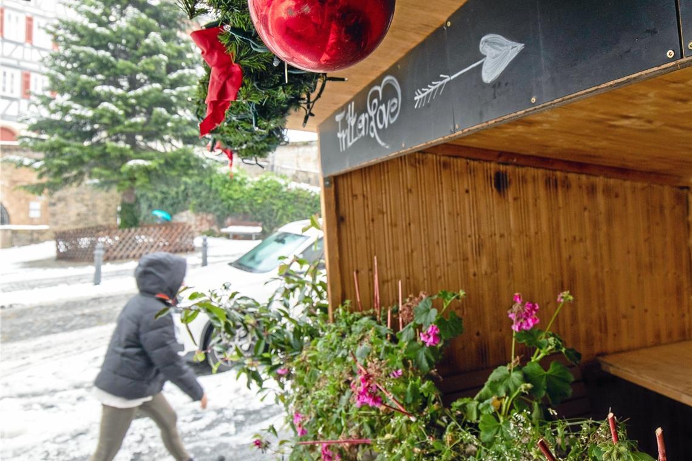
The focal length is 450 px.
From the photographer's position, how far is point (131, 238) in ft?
45.4

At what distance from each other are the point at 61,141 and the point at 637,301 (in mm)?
14309

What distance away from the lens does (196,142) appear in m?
14.0

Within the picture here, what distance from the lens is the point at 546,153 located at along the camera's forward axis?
2.22m

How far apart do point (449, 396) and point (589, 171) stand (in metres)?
1.47

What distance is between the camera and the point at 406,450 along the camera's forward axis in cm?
134

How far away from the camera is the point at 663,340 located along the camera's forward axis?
9.61 ft

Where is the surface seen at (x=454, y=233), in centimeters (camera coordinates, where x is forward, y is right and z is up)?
(247, 59, -1)

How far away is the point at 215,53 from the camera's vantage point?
1.19 metres

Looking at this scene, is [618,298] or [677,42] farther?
[618,298]

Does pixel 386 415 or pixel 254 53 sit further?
pixel 386 415

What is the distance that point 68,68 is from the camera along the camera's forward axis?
1315 centimetres

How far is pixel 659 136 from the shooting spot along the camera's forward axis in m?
1.51

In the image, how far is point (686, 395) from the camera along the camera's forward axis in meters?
2.02

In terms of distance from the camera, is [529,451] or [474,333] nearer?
[529,451]

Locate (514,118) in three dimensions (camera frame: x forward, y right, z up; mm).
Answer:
(993, 369, 246)

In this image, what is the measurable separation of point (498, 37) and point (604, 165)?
1784mm

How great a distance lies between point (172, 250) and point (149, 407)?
12518mm

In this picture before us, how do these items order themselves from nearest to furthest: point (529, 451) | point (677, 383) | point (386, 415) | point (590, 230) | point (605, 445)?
point (605, 445) < point (529, 451) < point (386, 415) < point (677, 383) < point (590, 230)

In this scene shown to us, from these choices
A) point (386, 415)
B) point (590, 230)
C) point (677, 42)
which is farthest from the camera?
point (590, 230)

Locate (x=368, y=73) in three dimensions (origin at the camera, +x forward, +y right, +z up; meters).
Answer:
(1.68, 0.08, 0.58)

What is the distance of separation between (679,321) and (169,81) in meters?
13.8

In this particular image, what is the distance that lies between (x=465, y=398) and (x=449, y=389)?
0.98 metres
